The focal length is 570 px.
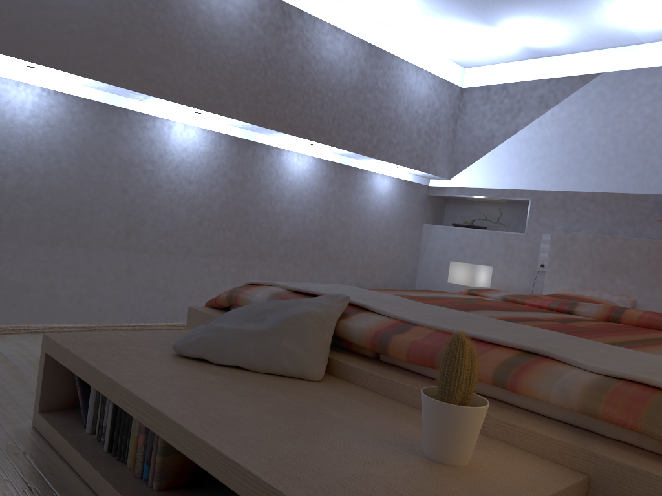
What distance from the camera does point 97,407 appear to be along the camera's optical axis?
1720mm

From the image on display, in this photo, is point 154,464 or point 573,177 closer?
point 154,464

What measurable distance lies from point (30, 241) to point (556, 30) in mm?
3667

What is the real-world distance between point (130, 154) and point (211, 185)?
577 mm

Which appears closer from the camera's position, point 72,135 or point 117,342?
point 117,342

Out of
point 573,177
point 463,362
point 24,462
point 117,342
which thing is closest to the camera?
point 463,362

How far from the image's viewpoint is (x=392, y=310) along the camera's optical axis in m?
1.99

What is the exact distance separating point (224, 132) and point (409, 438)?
289 cm

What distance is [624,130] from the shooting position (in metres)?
4.13

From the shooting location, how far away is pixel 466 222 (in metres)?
5.20

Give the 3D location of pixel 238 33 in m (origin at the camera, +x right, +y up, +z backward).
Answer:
(-0.57, 1.32, -3.52)

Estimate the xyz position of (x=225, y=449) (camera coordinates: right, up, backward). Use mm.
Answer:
(-204, -389, -1105)

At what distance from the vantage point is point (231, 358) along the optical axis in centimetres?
172

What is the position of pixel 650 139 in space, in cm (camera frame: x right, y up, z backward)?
(223, 76, -400)

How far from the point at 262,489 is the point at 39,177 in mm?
2619

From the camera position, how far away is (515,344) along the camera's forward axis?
1598 millimetres

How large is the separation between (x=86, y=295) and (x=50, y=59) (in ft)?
4.21

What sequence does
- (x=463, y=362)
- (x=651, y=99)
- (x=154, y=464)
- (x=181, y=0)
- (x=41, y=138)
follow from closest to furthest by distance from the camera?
(x=463, y=362)
(x=154, y=464)
(x=41, y=138)
(x=181, y=0)
(x=651, y=99)

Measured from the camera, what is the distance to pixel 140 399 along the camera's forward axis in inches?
52.8

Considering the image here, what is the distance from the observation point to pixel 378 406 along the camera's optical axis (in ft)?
5.02

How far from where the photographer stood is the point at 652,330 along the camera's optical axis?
272 cm

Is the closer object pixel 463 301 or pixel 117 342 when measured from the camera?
pixel 117 342

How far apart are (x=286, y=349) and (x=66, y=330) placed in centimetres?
201
